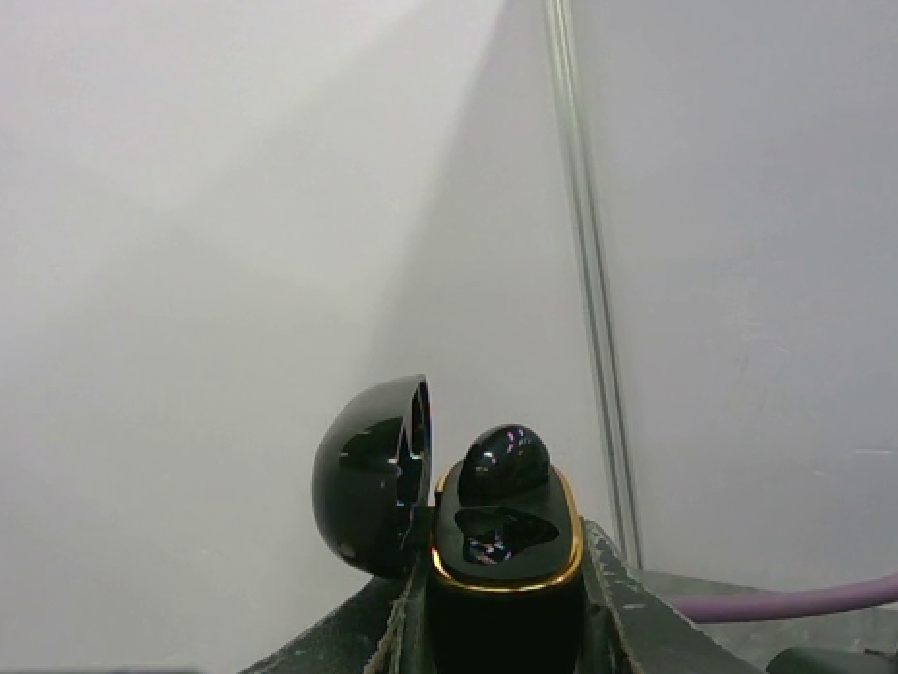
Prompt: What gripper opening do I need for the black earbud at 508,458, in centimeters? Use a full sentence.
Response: For the black earbud at 508,458, the width is 1.7 centimeters.

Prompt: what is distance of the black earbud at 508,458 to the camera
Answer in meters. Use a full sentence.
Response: From the viewpoint of this photo, the black earbud at 508,458 is 0.141 meters away.

